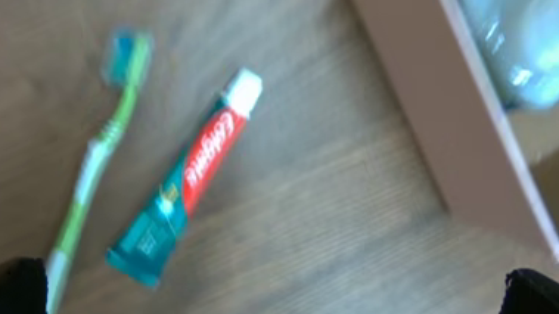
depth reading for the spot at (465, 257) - 35.9 cm.
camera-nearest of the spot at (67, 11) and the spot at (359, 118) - The spot at (67, 11).
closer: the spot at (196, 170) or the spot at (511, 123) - The spot at (196, 170).
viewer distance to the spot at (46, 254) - 29.7 cm.
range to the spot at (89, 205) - 29.9 cm.
